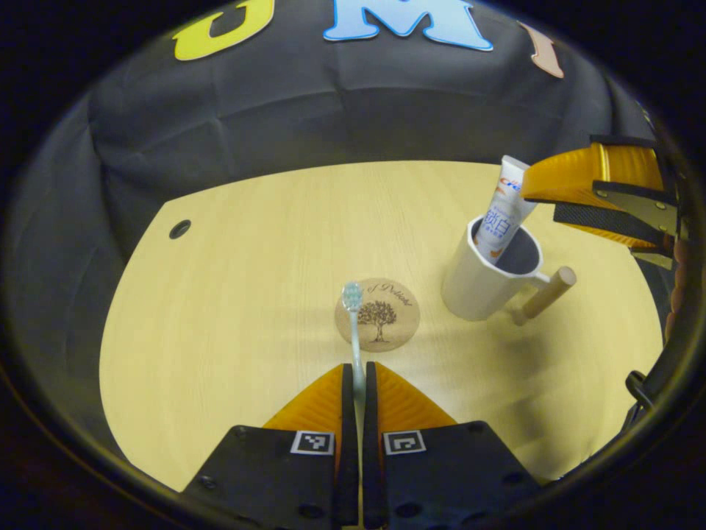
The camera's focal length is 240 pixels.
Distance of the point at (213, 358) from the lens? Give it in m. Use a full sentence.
The camera sees the point at (213, 358) at a depth of 0.247 m.
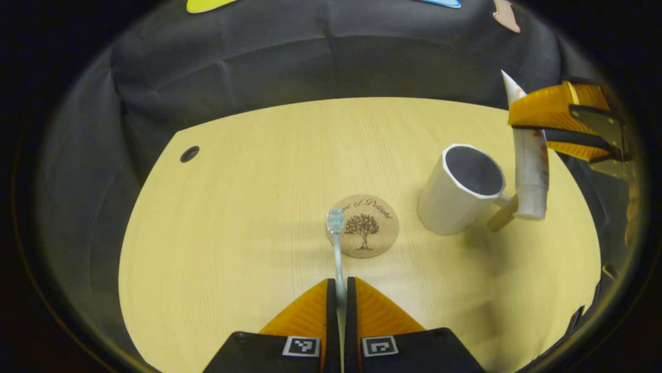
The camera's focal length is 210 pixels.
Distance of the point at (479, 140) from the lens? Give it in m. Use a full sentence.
The camera sees the point at (479, 140) at a depth of 0.360 m.
